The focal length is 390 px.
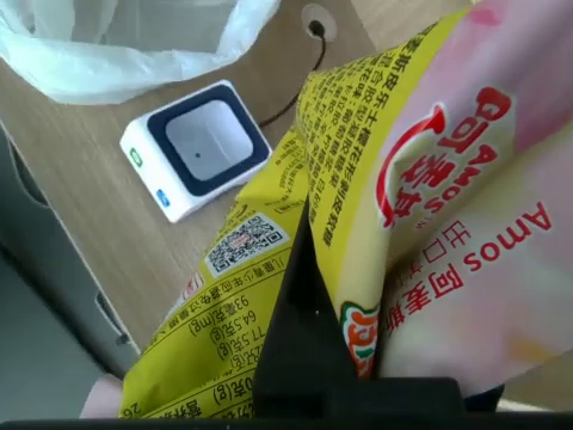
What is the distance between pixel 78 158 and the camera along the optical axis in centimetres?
38.2

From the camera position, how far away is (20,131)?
369 mm

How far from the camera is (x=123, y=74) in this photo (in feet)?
1.131

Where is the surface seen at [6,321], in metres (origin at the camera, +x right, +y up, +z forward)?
(-0.620, -0.237, 0.901)

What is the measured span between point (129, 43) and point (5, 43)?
0.127 m

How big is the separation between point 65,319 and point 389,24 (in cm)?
93.4

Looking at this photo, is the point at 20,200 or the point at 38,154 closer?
the point at 38,154

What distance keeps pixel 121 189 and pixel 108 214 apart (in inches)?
1.08

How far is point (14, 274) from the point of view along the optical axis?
36.20 inches

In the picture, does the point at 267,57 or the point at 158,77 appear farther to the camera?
the point at 267,57

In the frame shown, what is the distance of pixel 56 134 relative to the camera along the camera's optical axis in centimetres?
37.9

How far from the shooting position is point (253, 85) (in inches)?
18.72

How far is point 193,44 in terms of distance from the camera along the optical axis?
1.432 feet

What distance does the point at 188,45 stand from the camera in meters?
0.434

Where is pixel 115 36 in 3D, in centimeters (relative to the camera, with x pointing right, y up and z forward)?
(-17.3, 18.2, 40.5)

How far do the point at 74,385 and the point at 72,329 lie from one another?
12.7 centimetres

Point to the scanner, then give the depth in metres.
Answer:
(198,149), 0.368 metres

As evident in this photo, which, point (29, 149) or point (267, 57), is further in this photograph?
point (267, 57)
